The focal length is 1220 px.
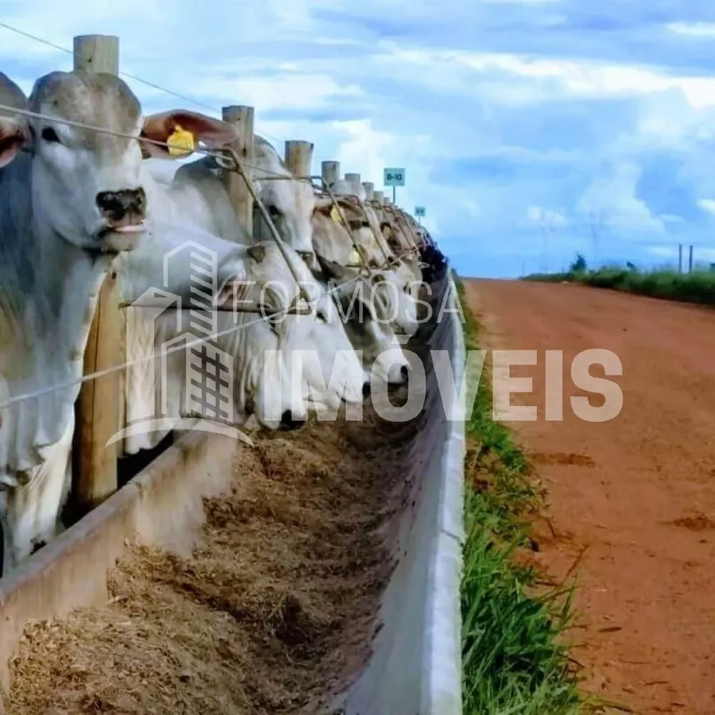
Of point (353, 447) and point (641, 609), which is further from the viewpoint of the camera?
point (353, 447)

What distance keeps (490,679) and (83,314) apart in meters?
1.99

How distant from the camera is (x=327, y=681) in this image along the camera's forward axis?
4484 mm

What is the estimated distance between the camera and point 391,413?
9.52 metres

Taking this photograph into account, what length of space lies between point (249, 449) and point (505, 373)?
5790 millimetres

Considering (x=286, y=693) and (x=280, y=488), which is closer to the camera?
(x=286, y=693)

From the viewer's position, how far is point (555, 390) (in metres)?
11.8

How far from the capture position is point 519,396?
1127 centimetres

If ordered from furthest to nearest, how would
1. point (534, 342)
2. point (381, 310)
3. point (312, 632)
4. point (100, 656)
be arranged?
point (534, 342) → point (381, 310) → point (312, 632) → point (100, 656)

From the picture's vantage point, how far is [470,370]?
11.8 m

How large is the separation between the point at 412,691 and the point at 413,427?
597cm

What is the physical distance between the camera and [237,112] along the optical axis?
755 centimetres

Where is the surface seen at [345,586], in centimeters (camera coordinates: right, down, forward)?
(-5, 104, 555)

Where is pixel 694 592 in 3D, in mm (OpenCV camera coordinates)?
(1644, 1145, 5961)

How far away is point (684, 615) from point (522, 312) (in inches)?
651

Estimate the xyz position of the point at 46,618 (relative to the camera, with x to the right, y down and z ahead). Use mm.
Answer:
(-1009, 844, 3961)

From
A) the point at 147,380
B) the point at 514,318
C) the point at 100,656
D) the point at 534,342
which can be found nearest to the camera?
the point at 100,656

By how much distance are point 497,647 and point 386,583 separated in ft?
3.39

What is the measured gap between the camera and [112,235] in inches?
162

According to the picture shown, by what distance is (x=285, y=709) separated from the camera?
4.31 metres

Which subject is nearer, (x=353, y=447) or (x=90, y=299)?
(x=90, y=299)

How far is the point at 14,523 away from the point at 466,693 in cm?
210

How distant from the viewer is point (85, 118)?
427cm
